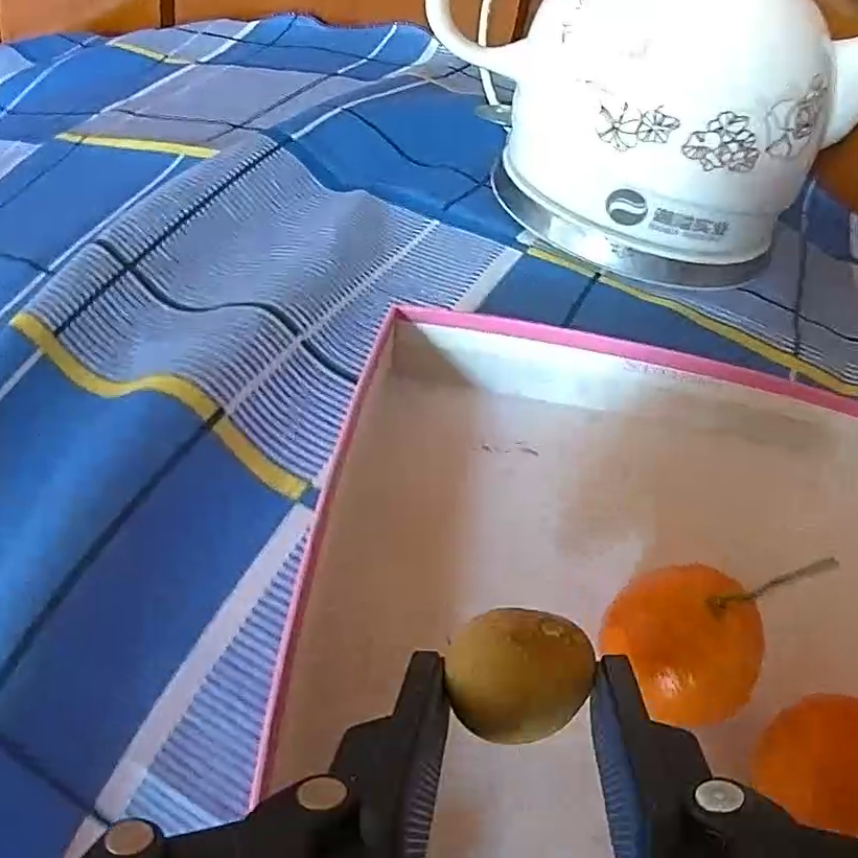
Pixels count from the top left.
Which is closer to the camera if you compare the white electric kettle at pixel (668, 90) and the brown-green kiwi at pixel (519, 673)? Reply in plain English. Comparing the white electric kettle at pixel (668, 90) and the brown-green kiwi at pixel (519, 673), the smaller distance from the camera belongs to the brown-green kiwi.
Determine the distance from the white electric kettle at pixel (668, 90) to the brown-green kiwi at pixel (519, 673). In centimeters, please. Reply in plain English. Measured in 3D, the distance from the white electric kettle at pixel (668, 90) to the brown-green kiwi at pixel (519, 673) is 22.5 cm.
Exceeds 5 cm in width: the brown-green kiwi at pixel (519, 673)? No
